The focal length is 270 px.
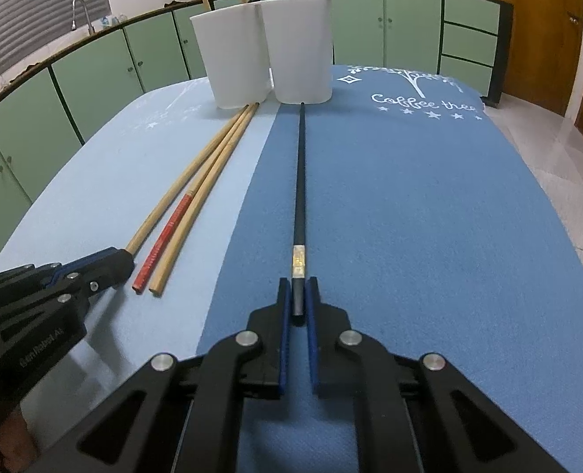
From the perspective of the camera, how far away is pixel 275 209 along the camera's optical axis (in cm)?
17.2

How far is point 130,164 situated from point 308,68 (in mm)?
214

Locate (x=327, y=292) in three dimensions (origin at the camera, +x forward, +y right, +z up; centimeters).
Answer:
(13.1, 1.8, -2.8)

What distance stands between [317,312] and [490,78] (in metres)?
1.95

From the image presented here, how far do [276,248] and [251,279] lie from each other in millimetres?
23

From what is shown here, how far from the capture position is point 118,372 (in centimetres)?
10.9

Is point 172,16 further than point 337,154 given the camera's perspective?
Yes

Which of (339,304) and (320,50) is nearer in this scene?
(339,304)

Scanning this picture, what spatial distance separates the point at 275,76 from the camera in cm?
25.8

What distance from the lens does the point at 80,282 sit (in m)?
0.10

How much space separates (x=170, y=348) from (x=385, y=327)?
0.11m

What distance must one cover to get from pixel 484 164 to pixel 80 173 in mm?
442

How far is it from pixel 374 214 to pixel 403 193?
30mm

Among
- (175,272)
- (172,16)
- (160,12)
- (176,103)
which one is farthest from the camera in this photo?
(172,16)

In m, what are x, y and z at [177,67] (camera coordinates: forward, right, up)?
(1.472, -0.795, 1.151)

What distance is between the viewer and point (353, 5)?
3.918 ft

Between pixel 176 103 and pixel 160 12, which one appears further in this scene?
pixel 160 12

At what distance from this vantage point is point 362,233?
152 millimetres

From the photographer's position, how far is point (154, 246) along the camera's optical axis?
0.16 m

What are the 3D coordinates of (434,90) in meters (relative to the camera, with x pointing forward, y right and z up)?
(0.281, 0.189, 0.191)

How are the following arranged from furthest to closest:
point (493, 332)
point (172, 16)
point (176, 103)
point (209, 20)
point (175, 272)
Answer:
point (172, 16) > point (176, 103) > point (209, 20) > point (175, 272) > point (493, 332)

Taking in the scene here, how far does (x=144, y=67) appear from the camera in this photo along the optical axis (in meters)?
1.21

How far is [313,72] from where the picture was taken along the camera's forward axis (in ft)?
0.80
